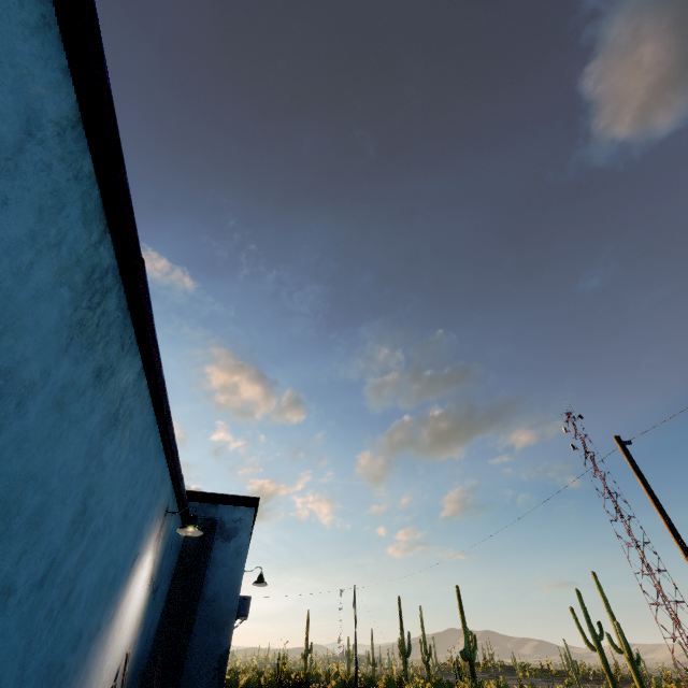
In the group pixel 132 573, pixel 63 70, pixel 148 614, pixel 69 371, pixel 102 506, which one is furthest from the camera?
pixel 148 614

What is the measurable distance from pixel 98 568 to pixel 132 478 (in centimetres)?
93

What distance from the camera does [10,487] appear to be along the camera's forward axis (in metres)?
2.16

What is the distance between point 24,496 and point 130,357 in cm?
154

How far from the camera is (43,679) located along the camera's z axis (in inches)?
118

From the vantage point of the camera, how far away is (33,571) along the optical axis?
101 inches

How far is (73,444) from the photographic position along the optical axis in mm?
2797

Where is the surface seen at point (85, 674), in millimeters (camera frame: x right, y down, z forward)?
(-2948, 3769, 3922)

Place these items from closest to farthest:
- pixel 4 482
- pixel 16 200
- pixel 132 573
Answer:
pixel 16 200 → pixel 4 482 → pixel 132 573

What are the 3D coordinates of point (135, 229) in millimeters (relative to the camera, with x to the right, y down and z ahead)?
(-1812, -997, 2996)

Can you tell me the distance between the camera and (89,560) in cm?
349

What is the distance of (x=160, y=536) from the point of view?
20.4ft

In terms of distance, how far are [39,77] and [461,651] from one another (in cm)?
4972

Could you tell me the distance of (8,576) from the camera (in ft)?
7.53

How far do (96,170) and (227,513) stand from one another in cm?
903

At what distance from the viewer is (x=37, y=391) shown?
7.37 ft

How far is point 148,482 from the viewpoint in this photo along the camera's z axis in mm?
4945

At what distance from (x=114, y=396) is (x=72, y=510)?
1.01 metres

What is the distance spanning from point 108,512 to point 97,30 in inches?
165

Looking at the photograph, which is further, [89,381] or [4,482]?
[89,381]

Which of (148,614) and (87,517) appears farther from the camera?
(148,614)

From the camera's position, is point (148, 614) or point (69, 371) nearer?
point (69, 371)

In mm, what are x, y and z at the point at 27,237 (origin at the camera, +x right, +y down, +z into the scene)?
(-1779, -601, 1933)
